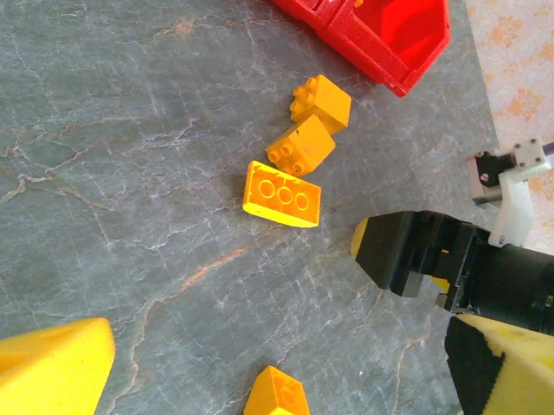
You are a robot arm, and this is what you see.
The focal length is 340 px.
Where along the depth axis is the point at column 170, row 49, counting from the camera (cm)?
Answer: 23.7 centimetres
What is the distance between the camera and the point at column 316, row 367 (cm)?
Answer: 26.0 centimetres
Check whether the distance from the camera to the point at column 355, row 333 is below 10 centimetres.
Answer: No
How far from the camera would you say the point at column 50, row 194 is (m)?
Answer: 0.179 metres
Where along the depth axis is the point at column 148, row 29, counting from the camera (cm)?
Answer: 23.1 centimetres
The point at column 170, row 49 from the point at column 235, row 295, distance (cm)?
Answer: 17.7 centimetres
